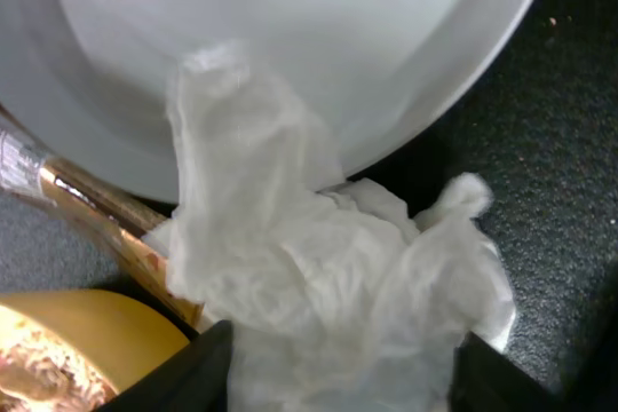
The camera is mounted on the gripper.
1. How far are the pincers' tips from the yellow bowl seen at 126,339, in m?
0.058
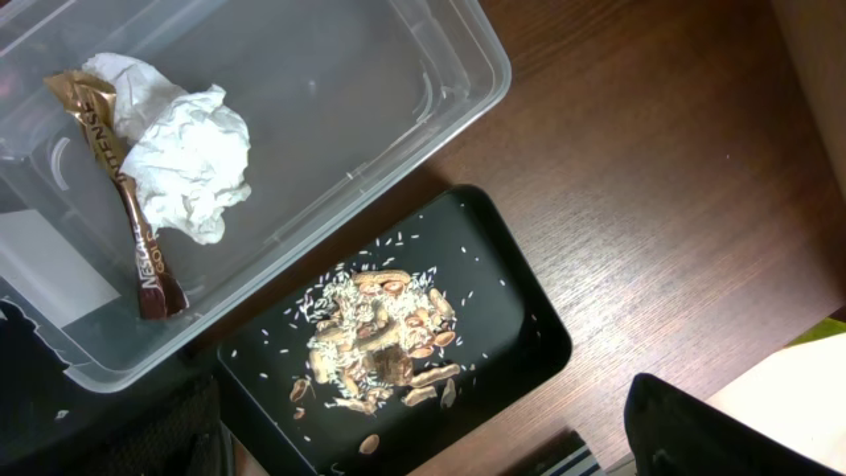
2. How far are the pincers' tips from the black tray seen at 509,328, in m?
0.319
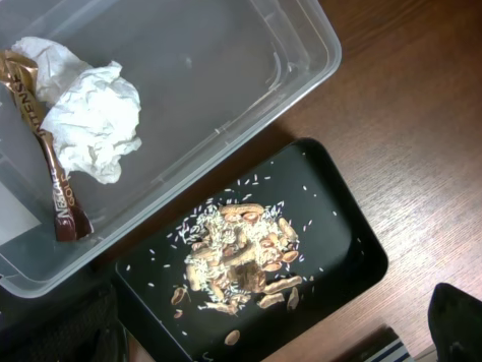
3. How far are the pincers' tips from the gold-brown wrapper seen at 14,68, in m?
0.303
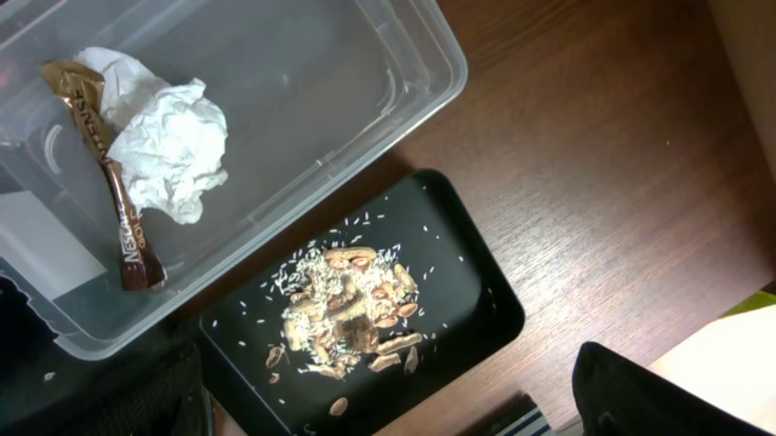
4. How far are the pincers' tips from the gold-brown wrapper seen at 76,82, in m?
0.302
